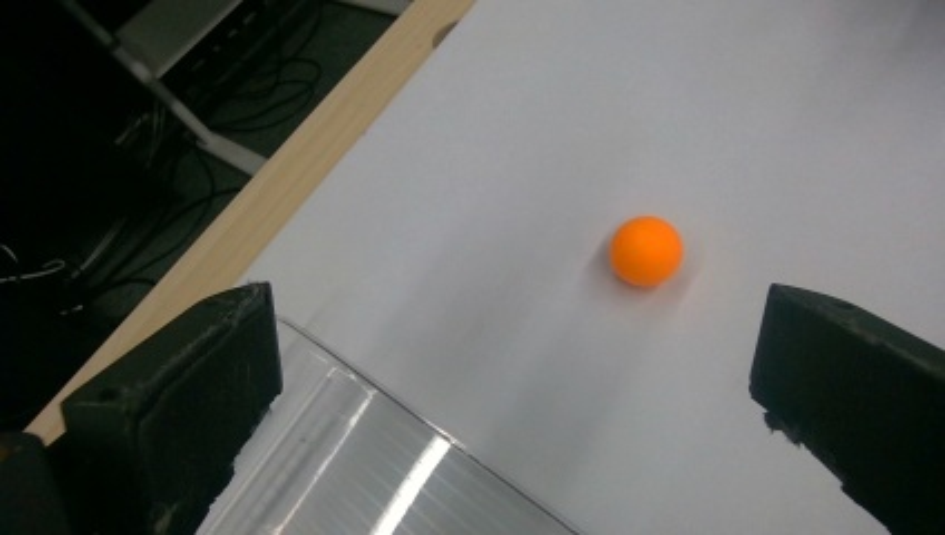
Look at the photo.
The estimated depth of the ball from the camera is 0.26 meters.
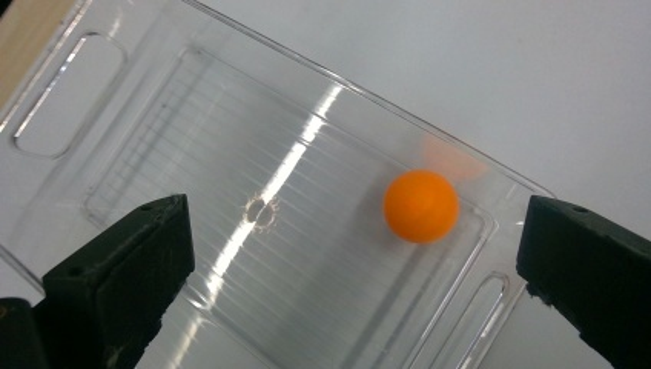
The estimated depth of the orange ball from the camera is 0.17 meters.
